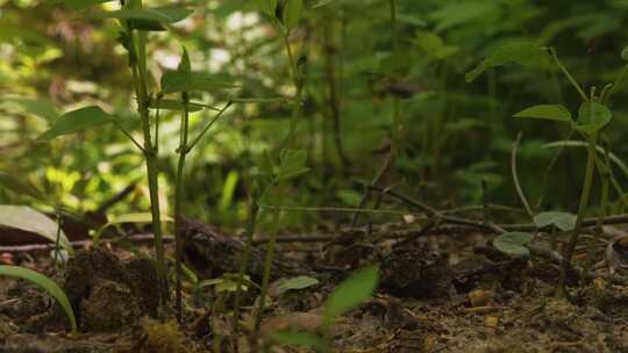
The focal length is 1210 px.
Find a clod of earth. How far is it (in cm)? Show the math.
Pixel: (109, 290)
Edge pixels: (64, 282), (157, 299)
Span in the image = sqrt((157 - 64)^2 + (299 - 282)^2) = 95 px
Physical span ≈ 6.0 cm
Depth = focal length * physical span / span in the image = 1210 * 6.0 / 95 = 76.4 cm
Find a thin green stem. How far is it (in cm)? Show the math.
Pixel: (148, 153)
Edge pixels: (129, 28), (164, 302)
Span in the image = sqrt((164 - 129)^2 + (302 - 28)^2) = 276 px
Physical span ≈ 16.6 cm
Depth = focal length * physical span / span in the image = 1210 * 16.6 / 276 = 72.8 cm
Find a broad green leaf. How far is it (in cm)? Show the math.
Pixel: (147, 14)
Edge pixels: (90, 14), (192, 12)
Span in the image = sqrt((192 - 90)^2 + (14 - 12)^2) = 102 px
Physical span ≈ 5.5 cm
Depth = focal length * physical span / span in the image = 1210 * 5.5 / 102 = 65.2 cm
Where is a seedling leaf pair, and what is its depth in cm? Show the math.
Pixel: (513, 243)
Edge pixels: (493, 242), (529, 242)
Span in the image = 529 - 493 = 36 px
Physical span ≈ 2.3 cm
Depth = focal length * physical span / span in the image = 1210 * 2.3 / 36 = 77.3 cm
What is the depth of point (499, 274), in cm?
85.4
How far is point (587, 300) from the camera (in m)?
0.785
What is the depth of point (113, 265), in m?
0.778
